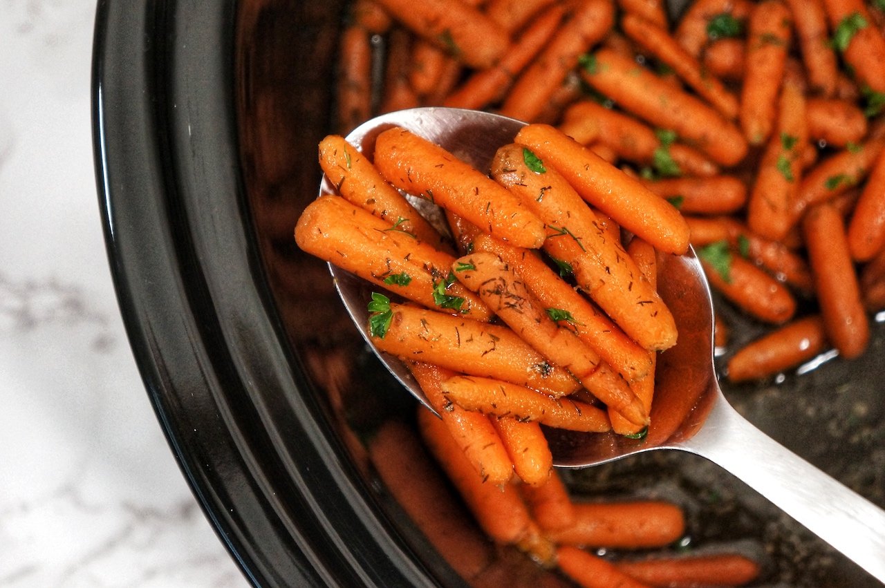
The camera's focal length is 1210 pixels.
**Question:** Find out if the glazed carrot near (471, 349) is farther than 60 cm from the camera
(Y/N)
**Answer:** N

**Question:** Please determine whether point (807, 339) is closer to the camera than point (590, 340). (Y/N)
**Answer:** N

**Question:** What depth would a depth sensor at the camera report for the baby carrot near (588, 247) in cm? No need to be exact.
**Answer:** 29 cm

